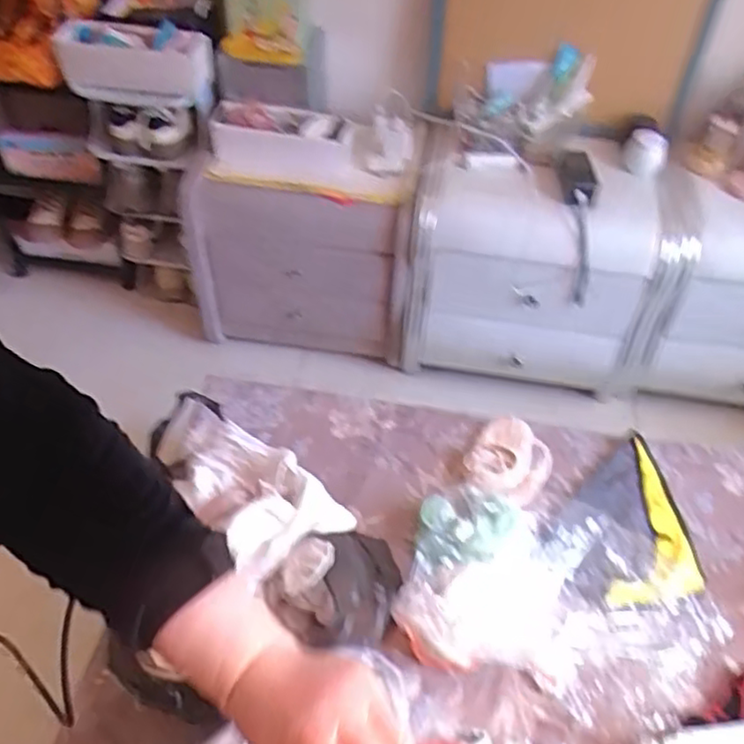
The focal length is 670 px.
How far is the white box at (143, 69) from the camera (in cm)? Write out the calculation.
Edge pixels: (54, 55), (214, 72)
Real span ≈ 30.9 cm
Apparent span = √((214 − 54)² + (72 − 55)²) = 161 px
Distance = focal length × real span ÷ apparent span = 670 × 30.9 ÷ 161 = 128.6 cm
